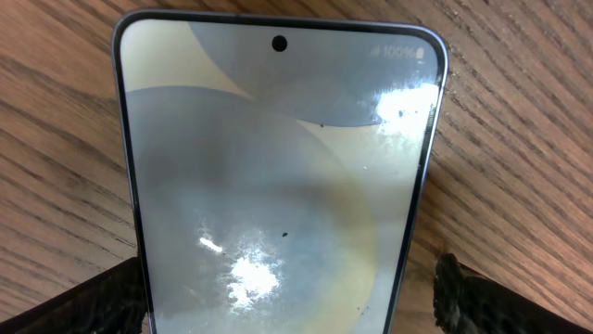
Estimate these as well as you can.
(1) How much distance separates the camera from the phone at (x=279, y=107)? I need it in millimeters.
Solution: Roughly 72 mm from the viewpoint.
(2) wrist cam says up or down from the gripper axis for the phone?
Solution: Go up to aim at the phone.
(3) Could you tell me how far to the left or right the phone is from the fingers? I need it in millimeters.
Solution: Around 3 mm left.
